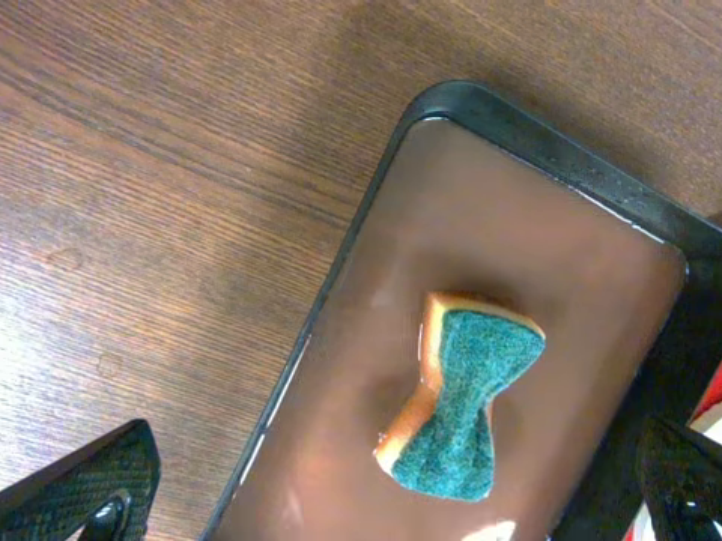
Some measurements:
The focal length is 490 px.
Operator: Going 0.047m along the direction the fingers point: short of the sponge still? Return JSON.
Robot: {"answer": true}
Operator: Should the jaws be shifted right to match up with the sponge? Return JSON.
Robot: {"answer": true}
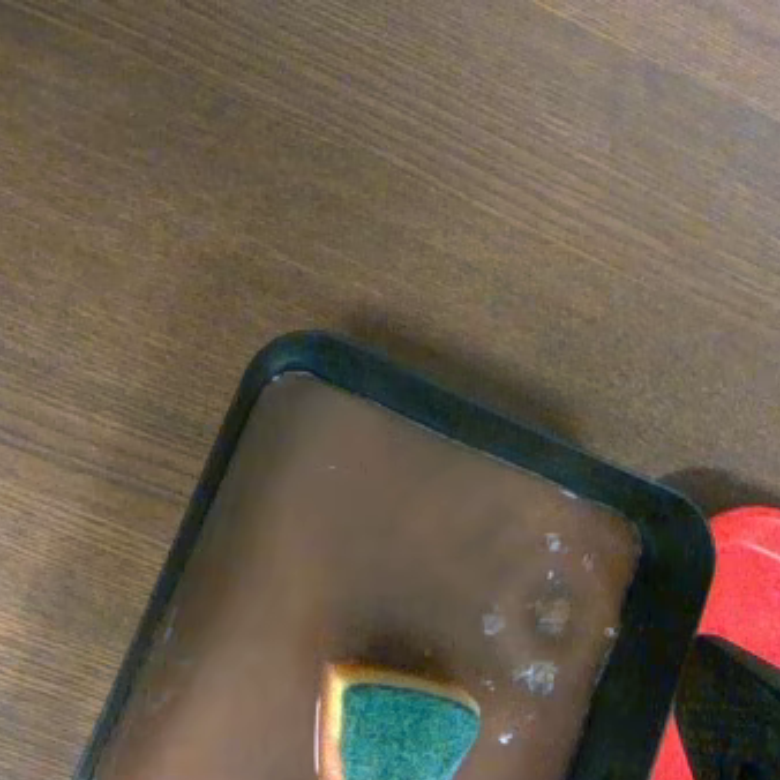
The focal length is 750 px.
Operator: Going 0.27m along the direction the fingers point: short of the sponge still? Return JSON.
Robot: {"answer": false}
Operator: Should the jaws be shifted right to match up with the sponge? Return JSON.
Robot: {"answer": true}
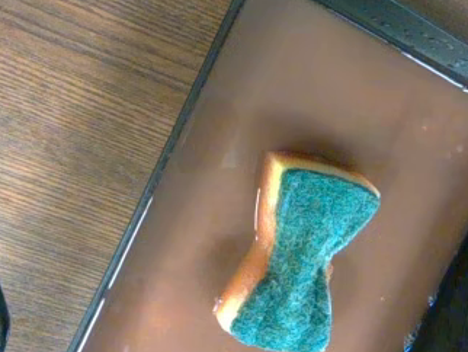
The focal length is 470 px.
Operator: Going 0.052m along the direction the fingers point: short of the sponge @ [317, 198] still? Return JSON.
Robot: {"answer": true}
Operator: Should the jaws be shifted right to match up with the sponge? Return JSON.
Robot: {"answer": true}
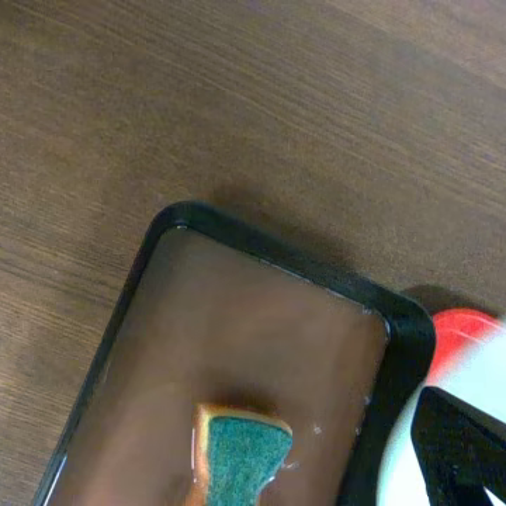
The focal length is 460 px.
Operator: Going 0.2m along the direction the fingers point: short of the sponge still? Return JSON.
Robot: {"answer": false}
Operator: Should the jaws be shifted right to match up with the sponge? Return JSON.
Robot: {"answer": true}
